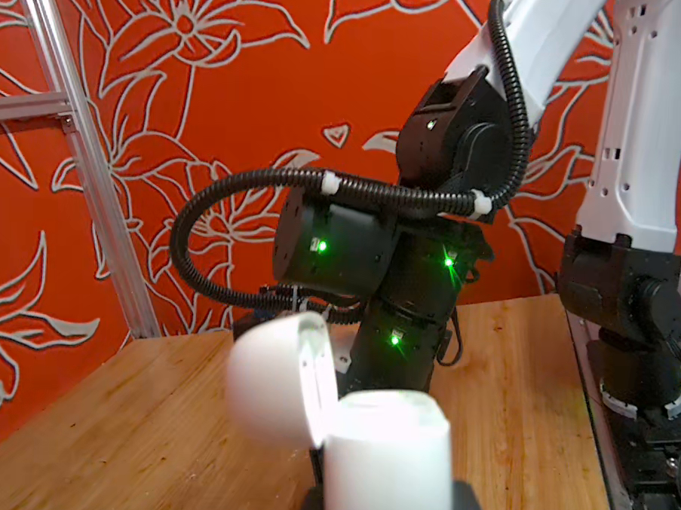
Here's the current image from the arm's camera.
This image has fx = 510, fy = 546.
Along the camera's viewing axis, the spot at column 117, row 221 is 934 mm out.
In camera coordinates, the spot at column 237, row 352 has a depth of 92 mm.
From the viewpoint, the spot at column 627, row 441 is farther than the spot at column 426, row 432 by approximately 320 mm.
